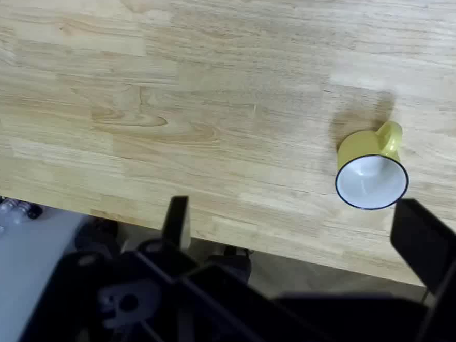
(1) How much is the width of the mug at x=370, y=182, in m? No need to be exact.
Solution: approximately 0.09m
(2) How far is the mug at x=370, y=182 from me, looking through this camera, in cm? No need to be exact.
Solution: approximately 57cm
